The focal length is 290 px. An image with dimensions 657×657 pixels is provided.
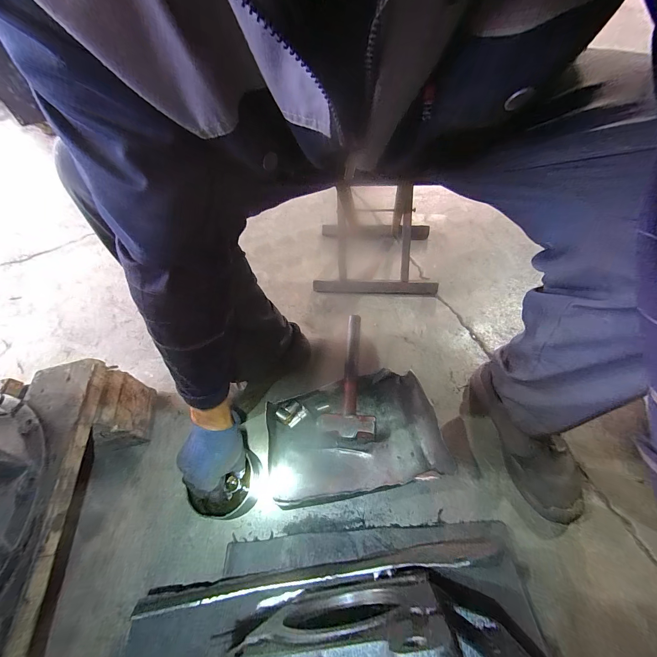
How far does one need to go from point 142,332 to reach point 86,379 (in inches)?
10.91

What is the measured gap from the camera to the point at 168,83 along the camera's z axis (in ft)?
0.56

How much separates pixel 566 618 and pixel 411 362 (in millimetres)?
434

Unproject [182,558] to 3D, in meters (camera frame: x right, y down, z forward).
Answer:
(-0.241, 0.382, 0.476)

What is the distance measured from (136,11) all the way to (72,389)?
1.791 ft

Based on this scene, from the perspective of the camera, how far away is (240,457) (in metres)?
0.47

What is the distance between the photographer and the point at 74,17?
13.8cm

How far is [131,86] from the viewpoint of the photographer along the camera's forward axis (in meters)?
0.17

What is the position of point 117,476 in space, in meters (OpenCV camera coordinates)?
(-0.412, 0.290, 0.562)

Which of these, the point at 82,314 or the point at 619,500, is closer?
the point at 619,500

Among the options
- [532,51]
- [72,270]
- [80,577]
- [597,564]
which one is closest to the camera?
[532,51]

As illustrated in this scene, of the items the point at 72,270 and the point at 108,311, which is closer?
the point at 108,311

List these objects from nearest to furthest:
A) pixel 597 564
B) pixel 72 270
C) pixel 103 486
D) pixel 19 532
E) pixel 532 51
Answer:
pixel 532 51, pixel 19 532, pixel 597 564, pixel 103 486, pixel 72 270

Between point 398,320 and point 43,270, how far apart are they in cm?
111.1

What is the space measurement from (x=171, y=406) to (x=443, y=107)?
69.1 centimetres

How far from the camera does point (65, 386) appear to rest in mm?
490

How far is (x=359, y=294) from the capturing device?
0.77 metres

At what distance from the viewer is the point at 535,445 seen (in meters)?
0.46

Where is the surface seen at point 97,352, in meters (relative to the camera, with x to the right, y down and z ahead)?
(-0.586, 0.060, 0.732)

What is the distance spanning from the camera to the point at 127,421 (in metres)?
0.54

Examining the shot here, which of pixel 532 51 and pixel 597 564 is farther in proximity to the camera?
pixel 597 564

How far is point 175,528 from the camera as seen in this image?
0.50 meters

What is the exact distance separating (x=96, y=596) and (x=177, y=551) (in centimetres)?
13.0
